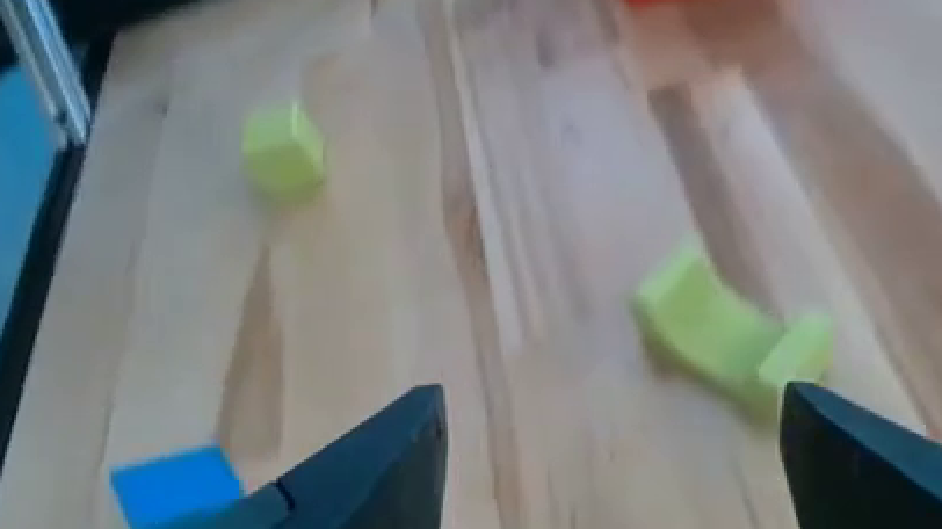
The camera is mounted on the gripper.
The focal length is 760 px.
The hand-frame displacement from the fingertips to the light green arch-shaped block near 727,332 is 0.05 m to the right, 0.05 m down and 0.14 m forward.
